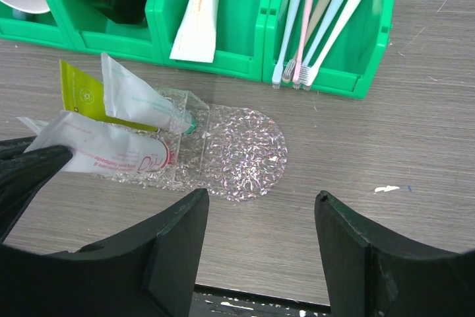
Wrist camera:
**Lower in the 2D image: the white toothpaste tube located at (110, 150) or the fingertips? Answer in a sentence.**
In the 2D image, the fingertips appear lower than the white toothpaste tube located at (110, 150).

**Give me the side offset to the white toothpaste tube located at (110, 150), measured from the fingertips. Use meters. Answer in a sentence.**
Taken left-right from the claw, the white toothpaste tube located at (110, 150) is located 0.109 m left.

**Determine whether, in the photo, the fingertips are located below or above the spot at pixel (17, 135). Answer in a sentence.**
In the photo, the fingertips are below the spot at pixel (17, 135).

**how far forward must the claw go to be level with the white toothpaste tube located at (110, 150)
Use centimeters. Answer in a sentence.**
Projected onto the approach axis, the distance from the fingertips to the white toothpaste tube located at (110, 150) comes to 5.7 cm.

